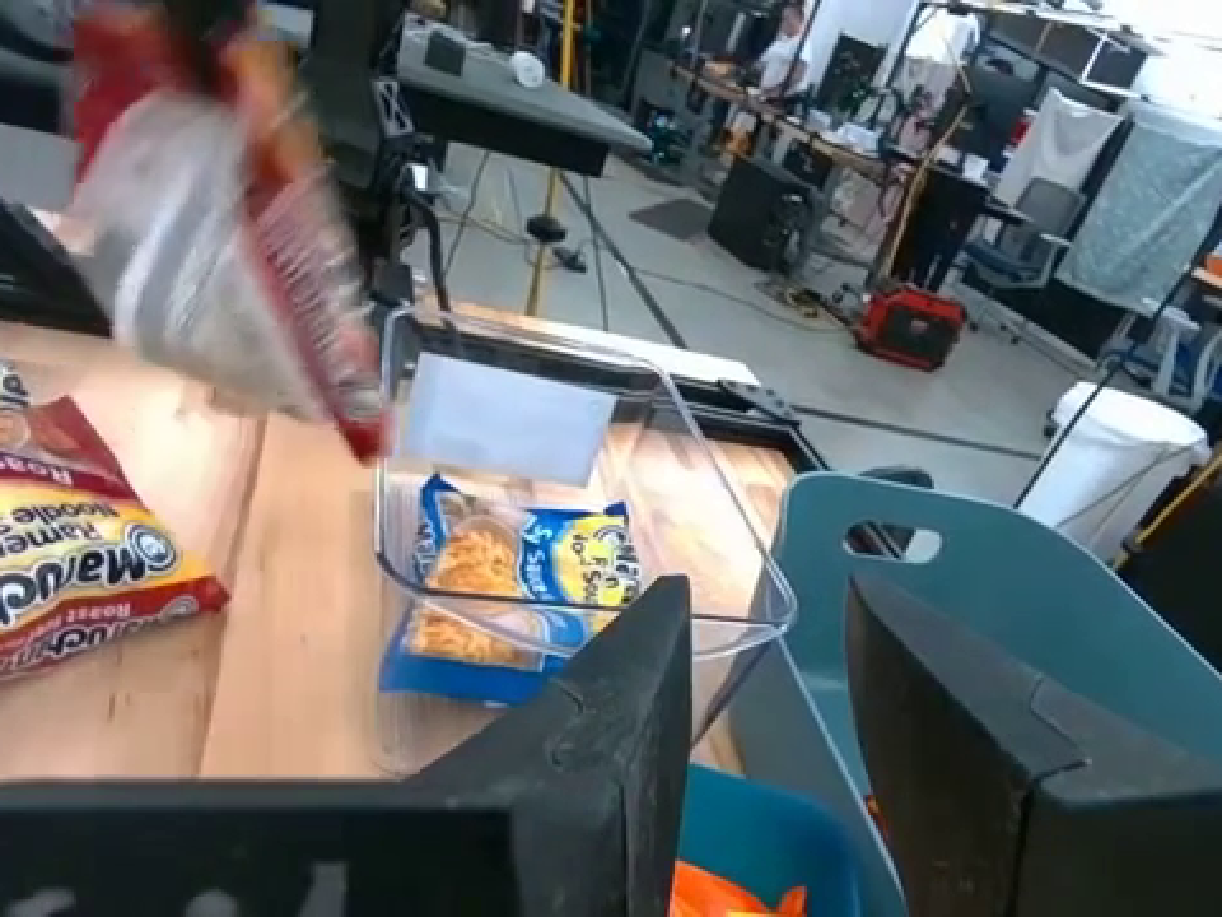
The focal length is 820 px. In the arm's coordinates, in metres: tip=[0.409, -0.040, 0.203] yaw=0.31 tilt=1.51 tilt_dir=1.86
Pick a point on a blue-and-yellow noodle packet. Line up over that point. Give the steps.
Blue-and-yellow noodle packet: at (538, 556)
Spot straight below the gripper: below the image
Offset right in the image ~ -0.036 m
Offset up in the image ~ 0.246 m
Image right, in the arm's axes = (cos(yaw), sin(yaw)) = (cos(0.31), sin(0.31)) = (0.952, 0.305)
Image up, in the arm's axes = (-sin(yaw), cos(yaw)) = (-0.305, 0.952)
Move = offset right * image right + offset up * image up = -0.036 * (0.952, 0.305) + 0.246 * (-0.305, 0.952) = (-0.109, 0.223) m
Goal = tip + move = (0.409, -0.040) + (-0.109, 0.223) = (0.300, 0.183) m
Length of the move = sqrt((-0.109)**2 + 0.223**2) = 0.248 m
Lined up to begin with (within 0.02 m)? 0.248 >= 0.02, so no
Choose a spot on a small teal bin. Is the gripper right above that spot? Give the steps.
Small teal bin: at (765, 839)
Spot straight below the gripper: below the image
Offset right in the image ~ 0.070 m
Offset up in the image ~ 0.113 m
Image right, in the arm's axes = (cos(yaw), sin(yaw)) = (cos(0.31), sin(0.31)) = (0.952, 0.305)
Image up, in the arm's axes = (-sin(yaw), cos(yaw)) = (-0.305, 0.952)
Move = offset right * image right + offset up * image up = 0.070 * (0.952, 0.305) + 0.113 * (-0.305, 0.952) = (0.032, 0.129) m
Goal = tip + move = (0.409, -0.040) + (0.032, 0.129) = (0.441, 0.089) m
Length of the move = sqrt(0.032**2 + 0.129**2) = 0.133 m
Lined up (within 0.02 m)? 0.133 >= 0.02, so no
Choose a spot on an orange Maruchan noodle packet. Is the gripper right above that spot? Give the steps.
Orange Maruchan noodle packet: at (39, 569)
Spot straight below the gripper: below the image
Offset right in the image ~ -0.190 m
Offset up in the image ~ 0.139 m
Image right, in the arm's axes = (cos(yaw), sin(yaw)) = (cos(0.31), sin(0.31)) = (0.952, 0.305)
Image up, in the arm's axes = (-sin(yaw), cos(yaw)) = (-0.305, 0.952)
Move = offset right * image right + offset up * image up = -0.190 * (0.952, 0.305) + 0.139 * (-0.305, 0.952) = (-0.223, 0.074) m
Goal = tip + move = (0.409, -0.040) + (-0.223, 0.074) = (0.186, 0.034) m
Length of the move = sqrt((-0.223)**2 + 0.074**2) = 0.235 m
Lined up (within 0.02 m)? 0.235 >= 0.02, so no
